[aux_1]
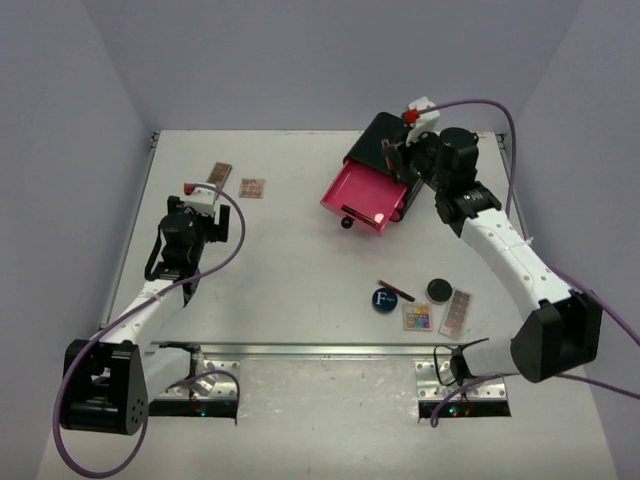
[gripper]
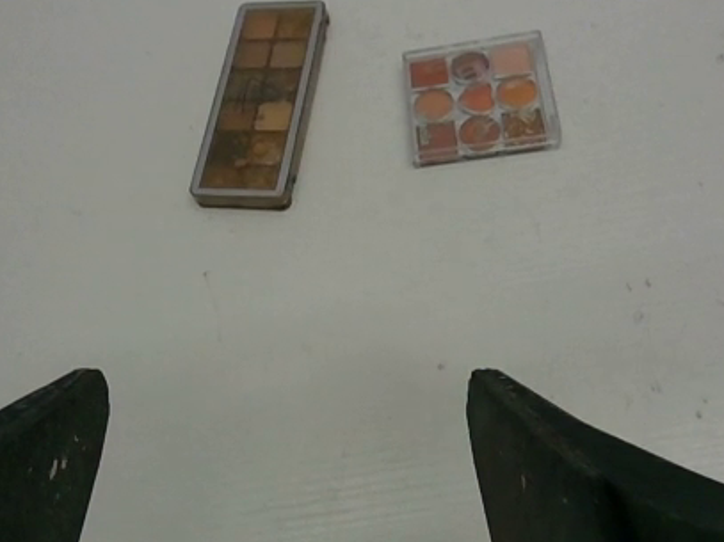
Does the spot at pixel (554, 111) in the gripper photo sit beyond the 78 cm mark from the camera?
no

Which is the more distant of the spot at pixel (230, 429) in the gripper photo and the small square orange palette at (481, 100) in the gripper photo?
small square orange palette at (481, 100) in the gripper photo

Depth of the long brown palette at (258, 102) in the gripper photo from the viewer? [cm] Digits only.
37.0

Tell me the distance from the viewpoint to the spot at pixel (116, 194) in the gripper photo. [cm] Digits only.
36.9

